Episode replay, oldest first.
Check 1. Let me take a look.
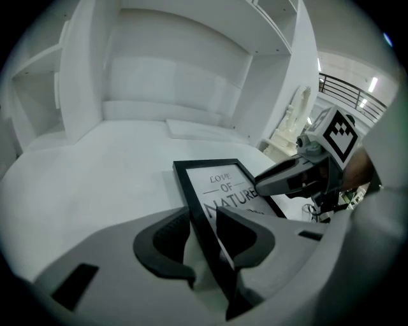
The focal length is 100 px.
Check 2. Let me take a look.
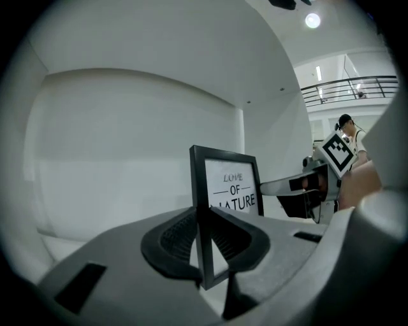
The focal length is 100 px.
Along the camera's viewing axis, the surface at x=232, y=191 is 139 mm out.
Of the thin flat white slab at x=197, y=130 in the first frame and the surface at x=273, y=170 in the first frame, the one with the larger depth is the thin flat white slab at x=197, y=130 in the first frame.
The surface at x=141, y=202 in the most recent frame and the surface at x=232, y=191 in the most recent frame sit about 206 mm from each other.
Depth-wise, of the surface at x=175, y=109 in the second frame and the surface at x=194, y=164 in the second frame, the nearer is the surface at x=194, y=164 in the second frame.
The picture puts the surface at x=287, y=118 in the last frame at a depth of 235 mm.
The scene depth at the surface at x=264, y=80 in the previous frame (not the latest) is 357 mm.
